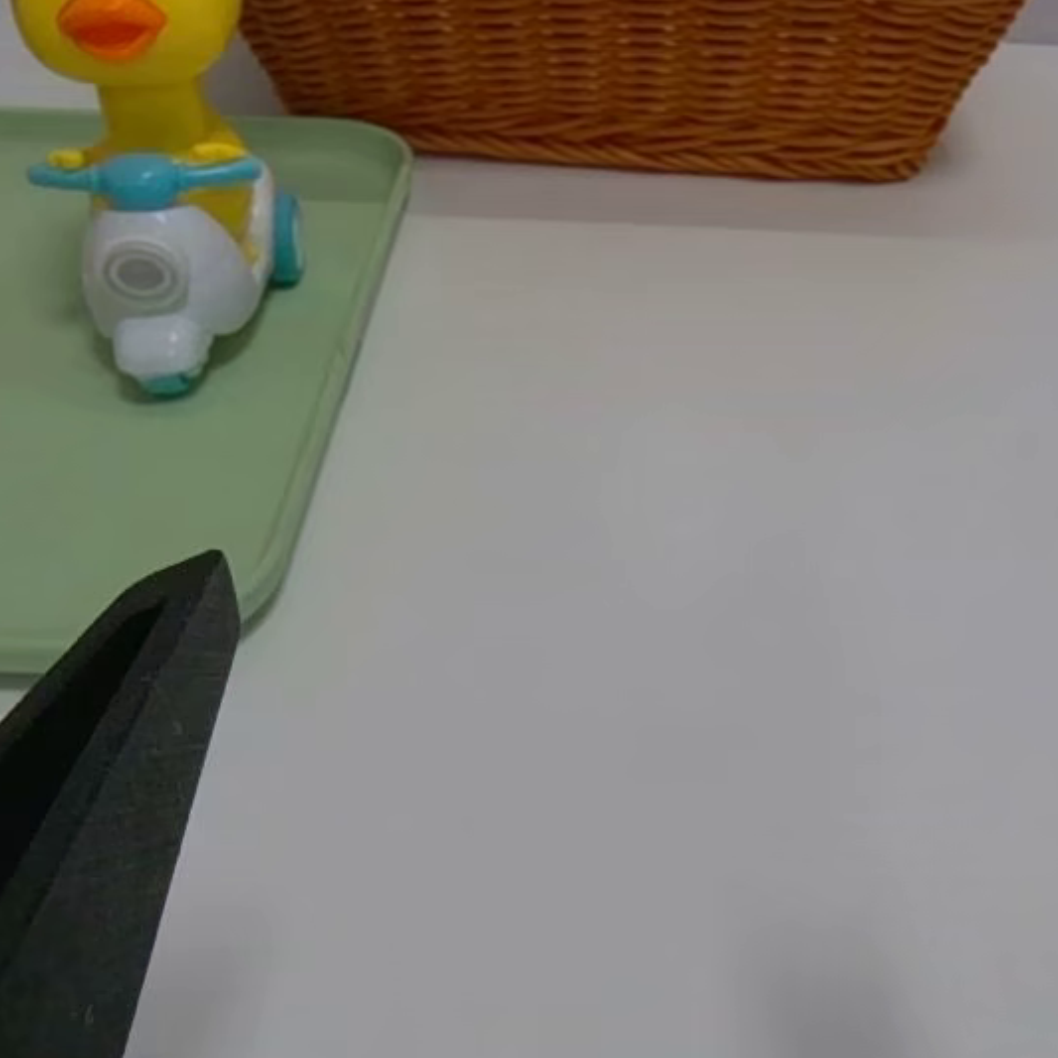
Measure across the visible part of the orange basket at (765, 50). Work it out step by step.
Real span ≈ 23.9 cm
Edges: (257, 52), (989, 52)
Apparent span = 989 - 257 = 732 px
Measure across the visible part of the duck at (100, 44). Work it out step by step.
Real span ≈ 4.5 cm
Edges: (26, 47), (228, 41)
Apparent span = √((228 - 26)² + (47 - 41)²) = 202 px
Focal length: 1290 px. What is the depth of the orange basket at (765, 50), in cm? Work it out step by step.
Distance from the camera = focal length · real span / apparent span = 1290 · 23.9 / 732 = 42.1 cm
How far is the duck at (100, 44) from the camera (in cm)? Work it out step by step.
Distance from the camera = focal length · real span / apparent span = 1290 · 4.5 / 202 = 28.7 cm
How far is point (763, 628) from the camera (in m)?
0.279
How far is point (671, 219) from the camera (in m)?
0.426
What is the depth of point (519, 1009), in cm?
20.9
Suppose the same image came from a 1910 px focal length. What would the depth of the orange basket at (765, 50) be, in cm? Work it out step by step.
Distance from the camera = focal length · real span / apparent span = 1910 · 23.9 / 732 = 62.4 cm
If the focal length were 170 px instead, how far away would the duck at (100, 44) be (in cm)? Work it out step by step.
Distance from the camera = focal length · real span / apparent span = 170 · 4.5 / 202 = 3.8 cm
